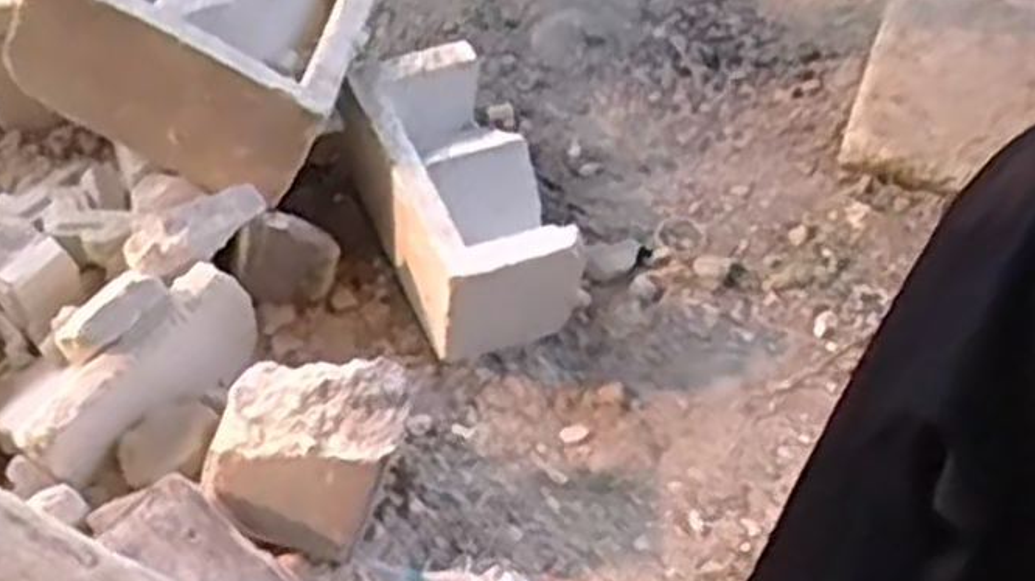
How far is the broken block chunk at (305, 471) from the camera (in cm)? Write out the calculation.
Edge pixels: (382, 357), (312, 557)
Real span ≈ 13.1 cm
Span in pixels = √((382 − 312)² + (557 − 357)²) = 212 px
Focal length ≈ 1240 px
Distance from the camera = focal length × real span ÷ span in pixels = 1240 × 13.1 ÷ 212 = 76.6 cm
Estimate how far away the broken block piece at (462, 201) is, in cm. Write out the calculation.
Edge pixels: (394, 57), (527, 344)
Real span ≈ 22.7 cm
Span in pixels = √((527 − 394)² + (344 − 57)²) = 316 px
Distance from the camera = focal length × real span ÷ span in pixels = 1240 × 22.7 ÷ 316 = 89.1 cm
